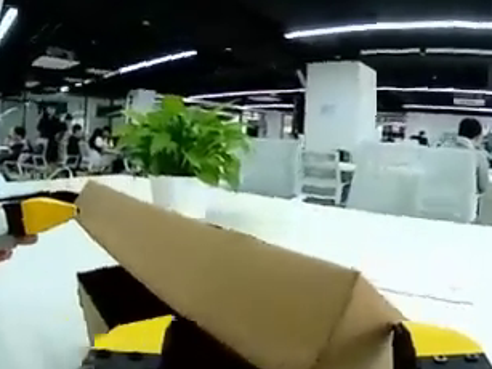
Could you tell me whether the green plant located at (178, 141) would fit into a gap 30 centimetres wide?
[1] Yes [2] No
1
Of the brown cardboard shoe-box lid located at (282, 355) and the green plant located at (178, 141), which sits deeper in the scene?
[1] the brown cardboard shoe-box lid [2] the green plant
2
